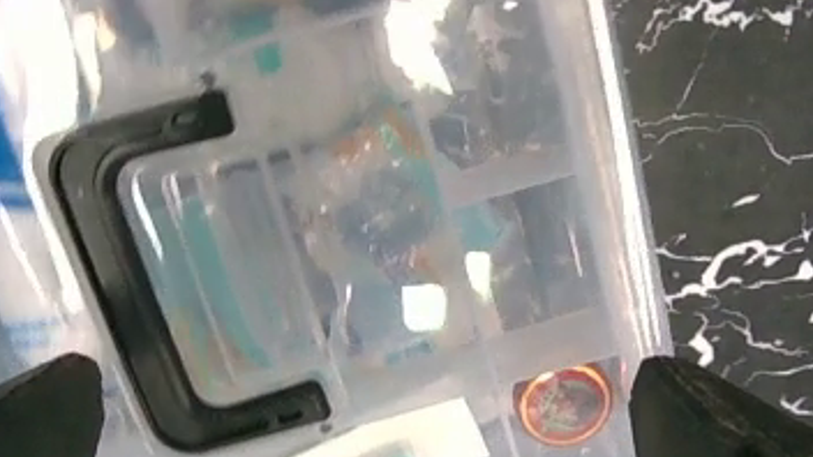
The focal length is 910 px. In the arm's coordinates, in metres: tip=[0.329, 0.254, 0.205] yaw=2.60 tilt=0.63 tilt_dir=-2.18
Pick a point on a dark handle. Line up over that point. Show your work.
Dark handle: pixel (91, 160)
Going straight down, the gripper lands at: (356, 268)
Offset right in the picture ~ -0.055 m
Offset up in the picture ~ 0.025 m
Picture right, in the arm's axes = (cos(yaw), sin(yaw)) = (cos(2.60), sin(2.60)) = (-0.857, 0.516)
Picture up, in the arm's axes = (-sin(yaw), cos(yaw)) = (-0.516, -0.857)
Move = offset right * picture right + offset up * picture up = -0.055 * (-0.857, 0.516) + 0.025 * (-0.516, -0.857) = (0.034, -0.050) m
Goal = tip + move = (0.329, 0.254) + (0.034, -0.050) = (0.363, 0.204) m
Length of the move = sqrt(0.034**2 + (-0.050)**2) = 0.060 m
Lined up already (within 0.02 m)? 0.060 >= 0.02, so no
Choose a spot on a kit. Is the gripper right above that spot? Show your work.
Kit: pixel (176, 33)
Going straight down, the gripper lands at: (356, 268)
Offset right in the picture ~ -0.037 m
Offset up in the picture ~ 0.051 m
Picture right, in the arm's axes = (cos(yaw), sin(yaw)) = (cos(2.60), sin(2.60)) = (-0.857, 0.516)
Picture up, in the arm's axes = (-sin(yaw), cos(yaw)) = (-0.516, -0.857)
Move = offset right * picture right + offset up * picture up = -0.037 * (-0.857, 0.516) + 0.051 * (-0.516, -0.857) = (0.005, -0.063) m
Goal = tip + move = (0.329, 0.254) + (0.005, -0.063) = (0.334, 0.191) m
Length of the move = sqrt(0.005**2 + (-0.063)**2) = 0.063 m
Lined up (within 0.02 m)? 0.063 >= 0.02, so no
